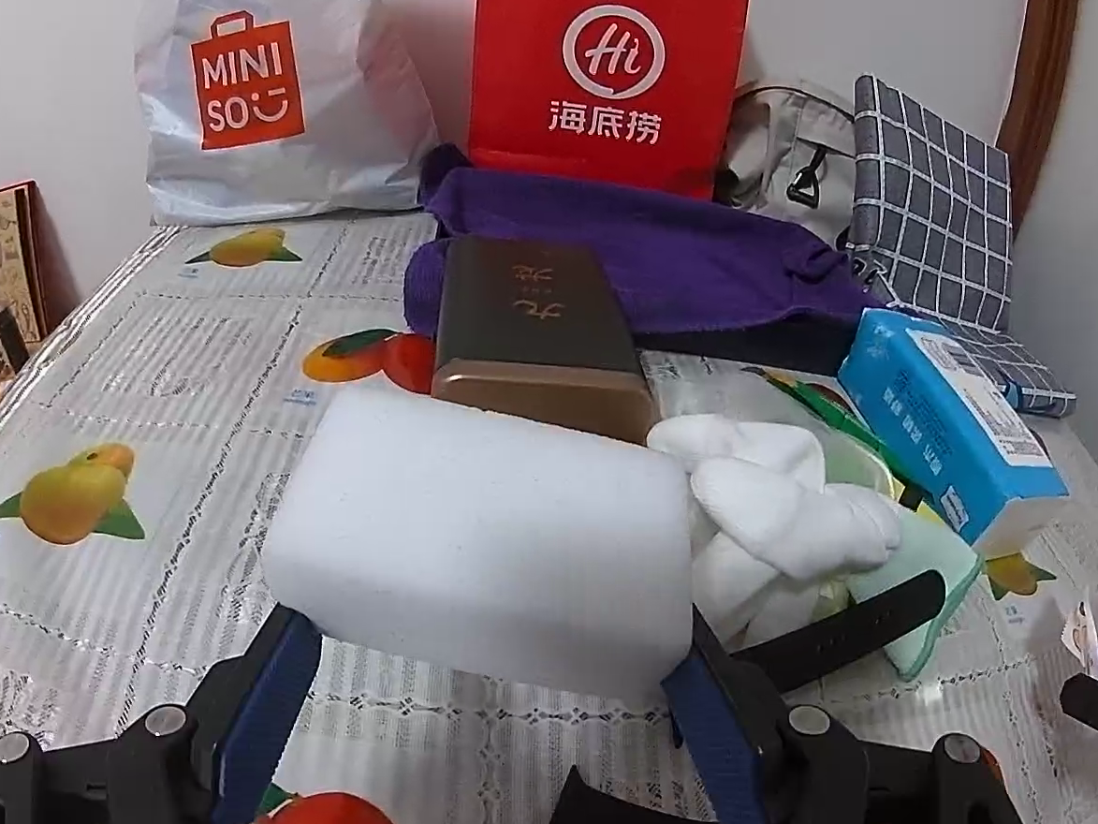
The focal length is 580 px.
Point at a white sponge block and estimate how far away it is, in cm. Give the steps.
Position in the image: (466, 538)
Edges: (283, 497), (689, 588)
Apparent size = √((689 - 283)² + (588 - 497)²) = 416 px
True size ≈ 7.5 cm
Depth = focal length × true size / apparent size = 580 × 7.5 / 416 = 10.5 cm
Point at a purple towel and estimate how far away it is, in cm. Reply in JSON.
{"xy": [684, 263], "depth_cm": 42.1}
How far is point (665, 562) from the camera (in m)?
0.098
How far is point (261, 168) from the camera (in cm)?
37.1
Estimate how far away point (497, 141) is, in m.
0.442
